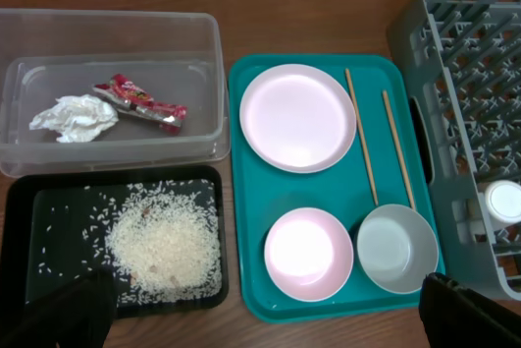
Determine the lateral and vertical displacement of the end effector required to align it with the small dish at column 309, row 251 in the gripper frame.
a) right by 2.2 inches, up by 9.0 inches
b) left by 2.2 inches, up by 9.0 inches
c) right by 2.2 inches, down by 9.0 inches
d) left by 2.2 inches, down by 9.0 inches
c) right by 2.2 inches, down by 9.0 inches
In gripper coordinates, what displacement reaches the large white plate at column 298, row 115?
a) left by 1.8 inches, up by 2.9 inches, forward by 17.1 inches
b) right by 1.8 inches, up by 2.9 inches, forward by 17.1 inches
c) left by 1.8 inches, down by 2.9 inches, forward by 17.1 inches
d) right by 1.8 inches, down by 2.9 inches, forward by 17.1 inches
d) right by 1.8 inches, down by 2.9 inches, forward by 17.1 inches
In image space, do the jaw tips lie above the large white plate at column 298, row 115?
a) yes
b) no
b) no
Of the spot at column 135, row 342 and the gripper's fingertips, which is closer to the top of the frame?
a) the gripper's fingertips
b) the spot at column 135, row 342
a) the gripper's fingertips
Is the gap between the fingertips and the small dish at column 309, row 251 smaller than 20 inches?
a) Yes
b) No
a) Yes
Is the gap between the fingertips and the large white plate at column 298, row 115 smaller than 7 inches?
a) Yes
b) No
b) No
